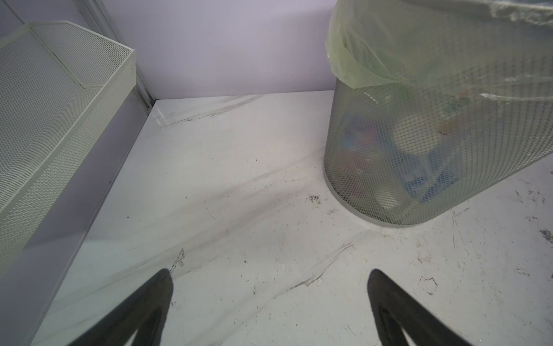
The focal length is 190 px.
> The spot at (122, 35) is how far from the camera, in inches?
The camera is 18 in from the spot at (122, 35).
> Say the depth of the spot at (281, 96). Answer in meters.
Somewhere near 0.53 m.
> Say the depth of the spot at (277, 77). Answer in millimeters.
About 533 mm.
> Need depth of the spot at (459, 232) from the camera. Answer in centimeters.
Around 31 cm.
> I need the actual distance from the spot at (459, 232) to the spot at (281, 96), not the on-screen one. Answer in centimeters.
Roughly 45 cm.
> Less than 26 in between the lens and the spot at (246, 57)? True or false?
True.
